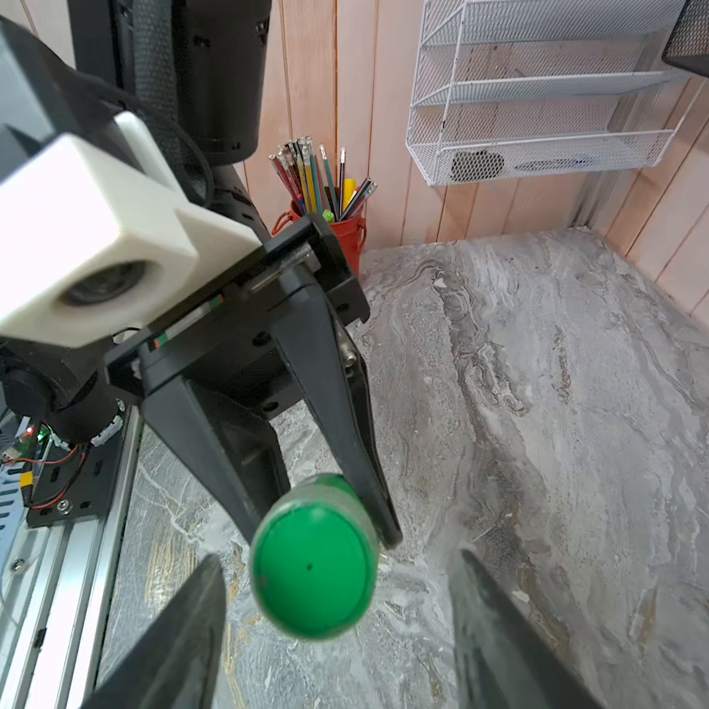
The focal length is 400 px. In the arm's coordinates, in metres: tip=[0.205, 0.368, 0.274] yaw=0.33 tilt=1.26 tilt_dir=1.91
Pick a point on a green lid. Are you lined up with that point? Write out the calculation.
Green lid: pixel (312, 573)
Going straight down, the gripper lands at: (343, 575)
Error right in the picture: about -0.007 m
Error up in the picture: about 0.000 m
Picture right, in the arm's axes = (cos(yaw), sin(yaw)) = (cos(0.33), sin(0.33)) = (0.946, 0.324)
Picture up, in the arm's axes = (-sin(yaw), cos(yaw)) = (-0.324, 0.946)
Move = error right * picture right + error up * picture up = -0.007 * (0.946, 0.324) + 0.000 * (-0.324, 0.946) = (-0.007, -0.002) m
New position = tip + move = (0.205, 0.368) + (-0.007, -0.002) = (0.198, 0.366) m
Distance to move = sqrt((-0.007)^2 + (-0.002)^2) = 0.007 m
Lined up (within 0.02 m)? 0.007 < 0.02, so yes
